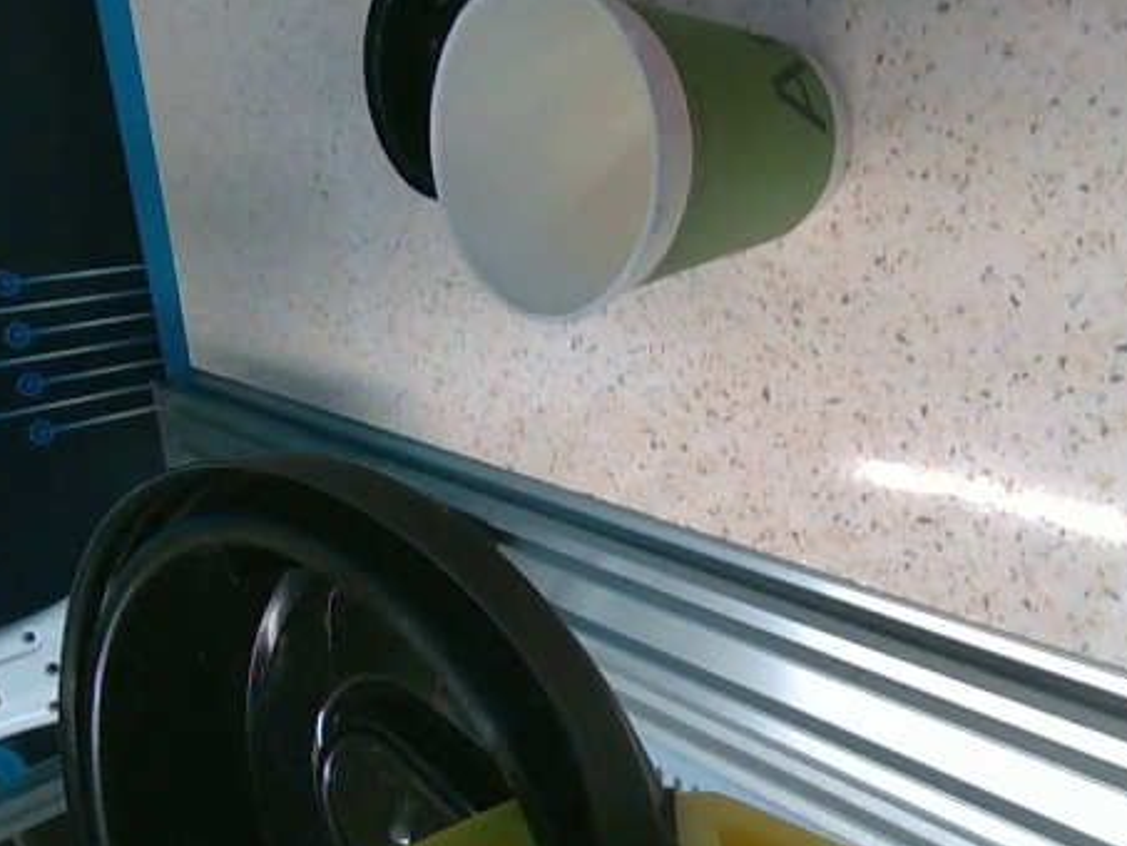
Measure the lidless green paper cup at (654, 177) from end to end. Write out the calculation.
Physical span ≈ 11.7 cm
Edges: (430, 107), (801, 223)
Span in pixels = sqrt((801 - 430)^2 + (223 - 107)^2) = 389 px
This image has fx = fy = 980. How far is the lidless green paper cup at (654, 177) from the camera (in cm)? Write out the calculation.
Distance = focal length * physical span / span in pixels = 980 * 11.7 / 389 = 29.5 cm
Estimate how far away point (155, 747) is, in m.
0.123
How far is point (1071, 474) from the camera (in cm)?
28.9
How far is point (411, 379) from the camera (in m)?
0.514
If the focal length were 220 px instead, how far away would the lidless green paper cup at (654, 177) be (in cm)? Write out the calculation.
Distance = focal length * physical span / span in pixels = 220 * 11.7 / 389 = 6.6 cm
